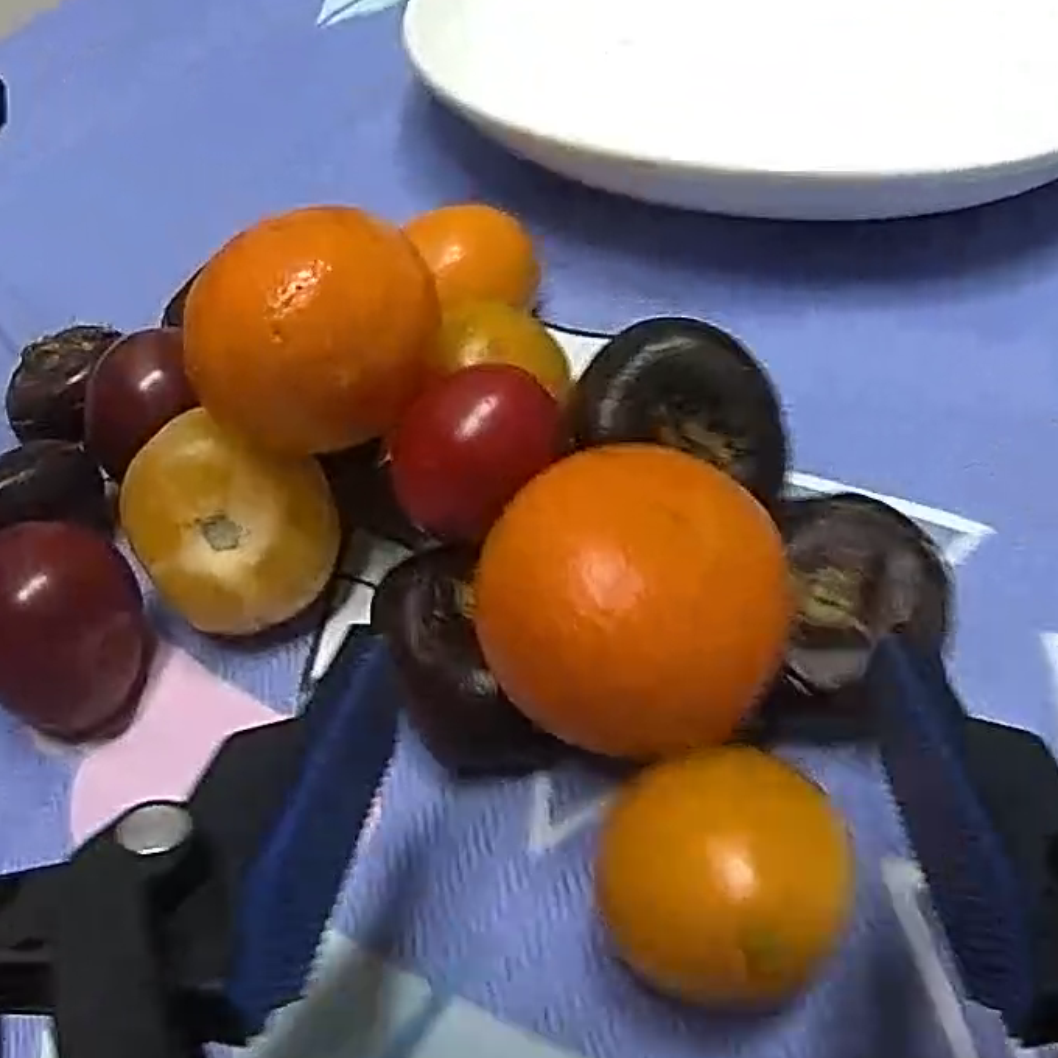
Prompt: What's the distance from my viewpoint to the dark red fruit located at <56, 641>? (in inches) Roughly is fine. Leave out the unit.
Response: 6

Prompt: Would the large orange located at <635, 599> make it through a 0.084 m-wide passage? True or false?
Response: true

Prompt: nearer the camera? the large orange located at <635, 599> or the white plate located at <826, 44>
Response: large orange

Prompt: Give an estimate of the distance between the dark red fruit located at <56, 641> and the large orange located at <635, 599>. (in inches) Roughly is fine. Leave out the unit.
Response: 4

